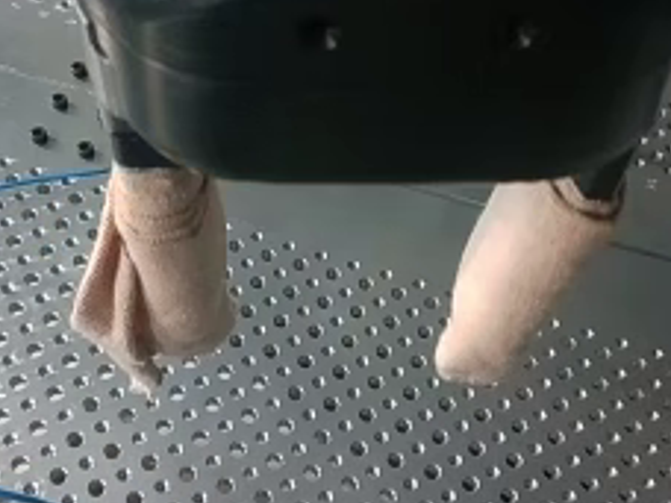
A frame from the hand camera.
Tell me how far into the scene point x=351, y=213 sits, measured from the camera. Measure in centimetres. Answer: Close to 54.8 cm.
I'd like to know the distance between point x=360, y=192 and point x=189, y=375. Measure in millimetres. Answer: approx 162 mm
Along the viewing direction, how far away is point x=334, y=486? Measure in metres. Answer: About 0.451 m.
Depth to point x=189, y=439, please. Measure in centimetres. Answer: I'd estimate 45.4 cm.
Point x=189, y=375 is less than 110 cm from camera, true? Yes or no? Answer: yes
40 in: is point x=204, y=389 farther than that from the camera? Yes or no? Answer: no
